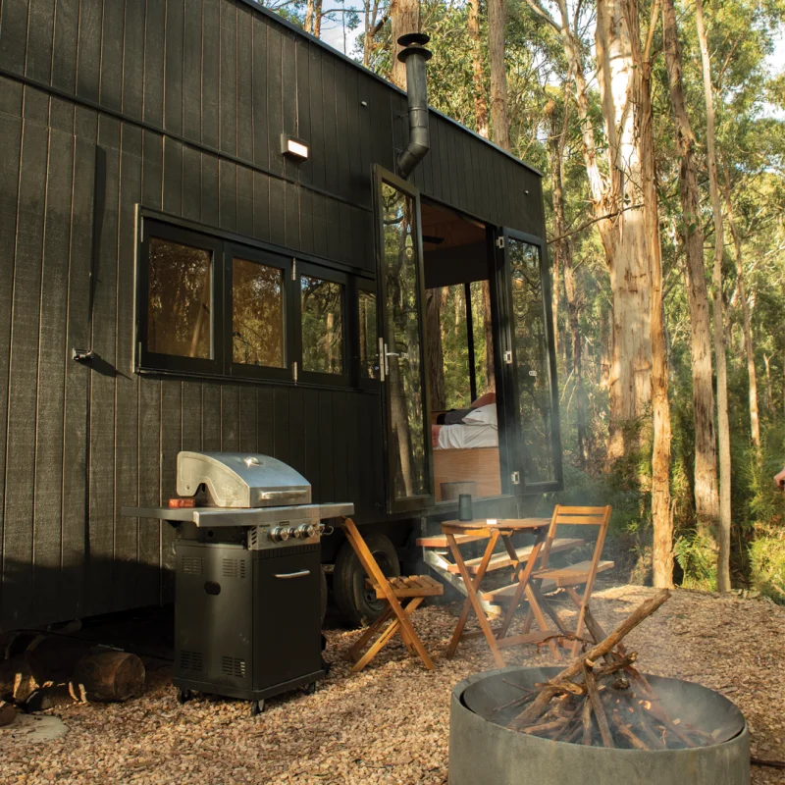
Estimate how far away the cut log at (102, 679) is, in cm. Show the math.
Endpoints: (68, 682), (145, 682)
Physical span ≈ 35.1 cm
Span in pixels = 145 - 68 = 77 px
Focal length ≈ 770 px
Depth = focal length * physical span / span in pixels = 770 * 35.1 / 77 = 351.0 cm
